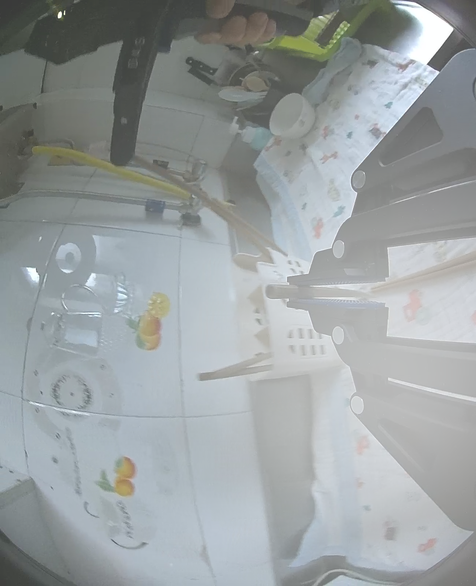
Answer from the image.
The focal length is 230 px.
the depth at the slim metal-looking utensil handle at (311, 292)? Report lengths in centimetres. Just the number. 11.6
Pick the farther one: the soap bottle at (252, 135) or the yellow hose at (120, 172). soap bottle
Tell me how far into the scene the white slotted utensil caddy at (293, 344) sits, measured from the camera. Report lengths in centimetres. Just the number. 26.4
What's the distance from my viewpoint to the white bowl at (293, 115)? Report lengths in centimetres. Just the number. 42.5
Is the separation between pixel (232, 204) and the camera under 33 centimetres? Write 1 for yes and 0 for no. 0
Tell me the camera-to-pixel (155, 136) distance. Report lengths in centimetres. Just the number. 49.4
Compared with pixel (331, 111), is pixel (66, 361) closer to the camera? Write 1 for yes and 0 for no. 1
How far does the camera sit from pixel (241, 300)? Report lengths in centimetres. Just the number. 34.6
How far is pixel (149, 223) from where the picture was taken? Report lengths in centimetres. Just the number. 42.4
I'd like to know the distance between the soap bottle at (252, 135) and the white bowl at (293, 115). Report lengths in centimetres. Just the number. 12.0
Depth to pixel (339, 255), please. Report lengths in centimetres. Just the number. 7.9
